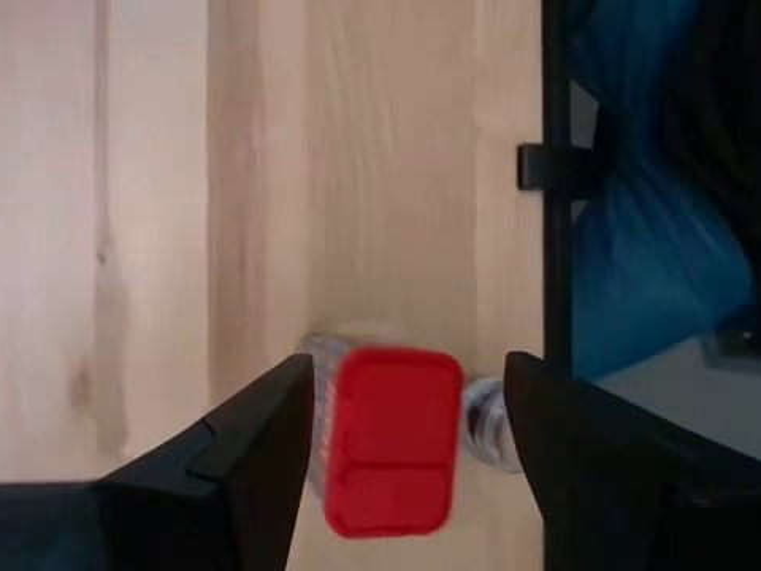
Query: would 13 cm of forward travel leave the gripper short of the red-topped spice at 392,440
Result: no
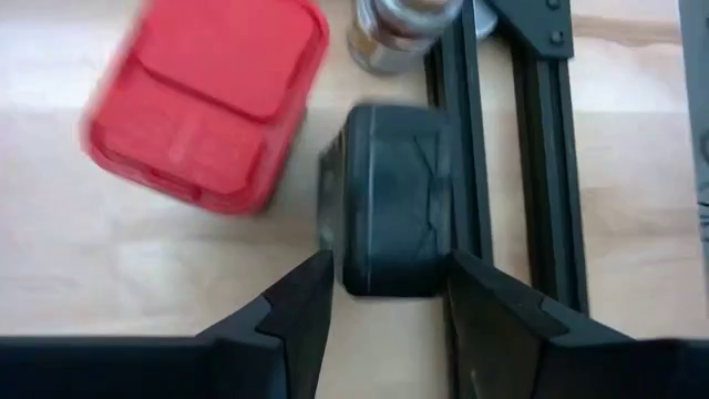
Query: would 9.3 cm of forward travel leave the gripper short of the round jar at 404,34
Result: no
